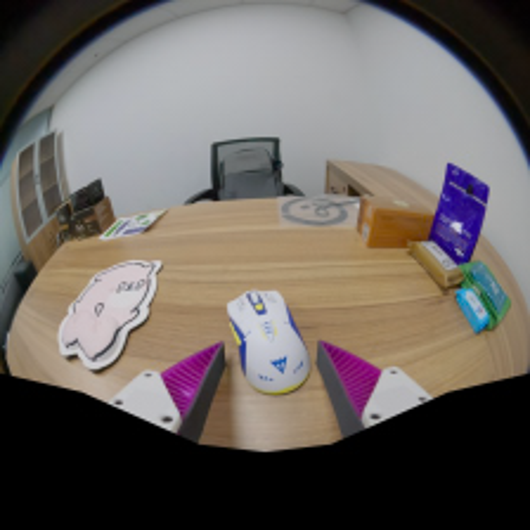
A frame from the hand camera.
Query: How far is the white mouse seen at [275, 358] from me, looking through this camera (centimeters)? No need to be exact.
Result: I'd estimate 16 centimeters.
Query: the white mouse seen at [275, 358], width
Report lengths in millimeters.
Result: I'd estimate 53 millimeters.
